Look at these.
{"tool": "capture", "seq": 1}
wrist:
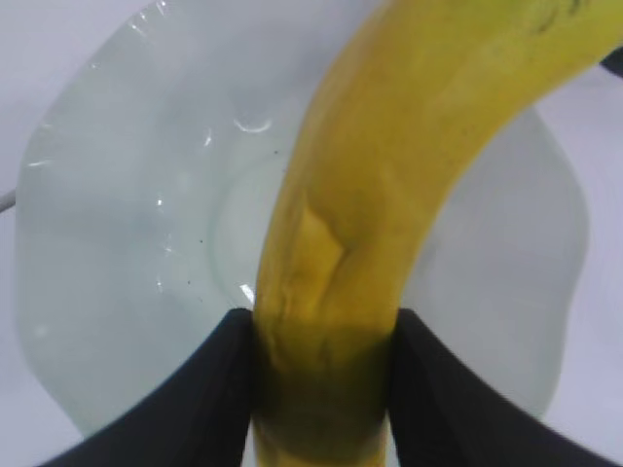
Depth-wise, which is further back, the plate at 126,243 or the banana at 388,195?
The plate.

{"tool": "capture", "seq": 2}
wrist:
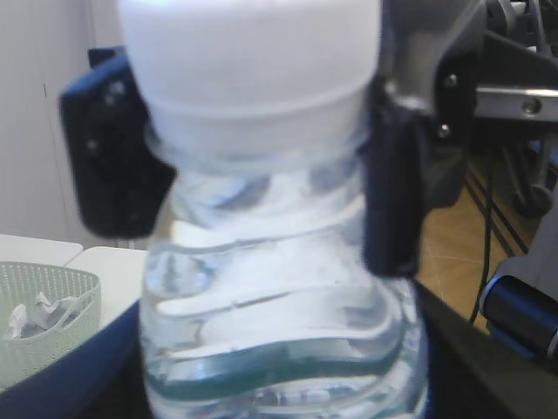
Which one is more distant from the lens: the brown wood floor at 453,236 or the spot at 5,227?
The brown wood floor at 453,236.

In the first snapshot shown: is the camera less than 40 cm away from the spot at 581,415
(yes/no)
Yes.

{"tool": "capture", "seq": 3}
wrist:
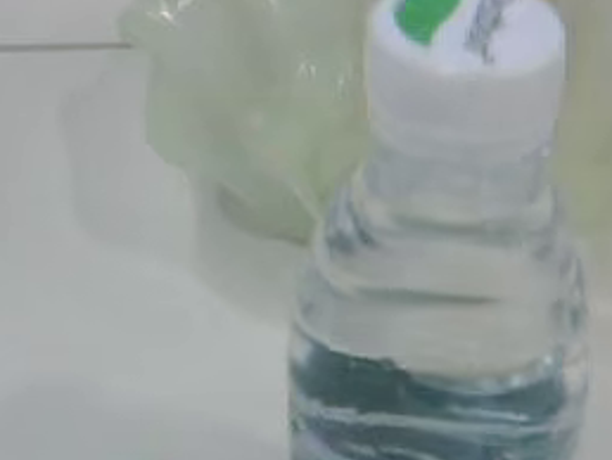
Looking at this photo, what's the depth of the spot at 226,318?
39 cm.

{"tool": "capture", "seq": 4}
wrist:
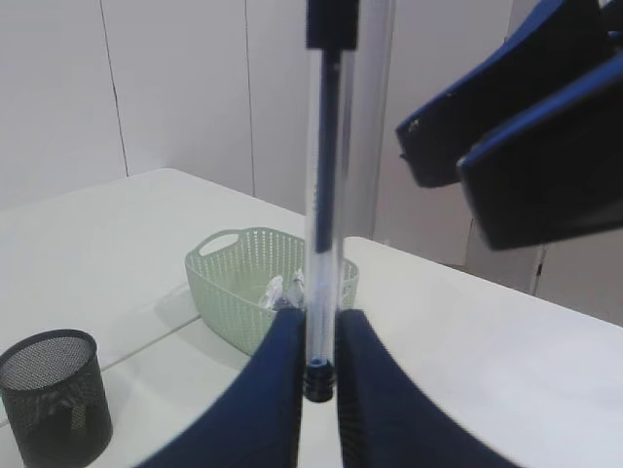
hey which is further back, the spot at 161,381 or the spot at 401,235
The spot at 401,235.

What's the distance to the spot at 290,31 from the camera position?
148 cm.

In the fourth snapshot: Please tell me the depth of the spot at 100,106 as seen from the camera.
111 cm.

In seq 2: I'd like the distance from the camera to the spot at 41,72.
149 cm.

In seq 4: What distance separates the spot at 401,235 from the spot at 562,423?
166 cm.

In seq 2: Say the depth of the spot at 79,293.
64 cm.

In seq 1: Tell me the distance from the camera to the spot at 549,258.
23 cm.

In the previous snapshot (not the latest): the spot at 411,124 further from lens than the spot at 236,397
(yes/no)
No.

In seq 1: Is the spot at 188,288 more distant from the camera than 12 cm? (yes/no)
Yes.

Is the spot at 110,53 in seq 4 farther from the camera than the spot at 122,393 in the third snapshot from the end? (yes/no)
Yes.

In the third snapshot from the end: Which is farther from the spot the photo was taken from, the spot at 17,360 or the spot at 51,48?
The spot at 51,48.

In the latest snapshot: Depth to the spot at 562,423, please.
50 cm.

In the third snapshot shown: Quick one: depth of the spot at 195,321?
39 cm.

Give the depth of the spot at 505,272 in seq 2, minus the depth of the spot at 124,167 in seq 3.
11 cm.

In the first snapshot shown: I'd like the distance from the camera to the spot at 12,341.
24 cm.

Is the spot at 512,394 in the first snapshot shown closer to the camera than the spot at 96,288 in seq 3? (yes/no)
Yes.

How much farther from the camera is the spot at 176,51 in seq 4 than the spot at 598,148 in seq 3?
76 cm.

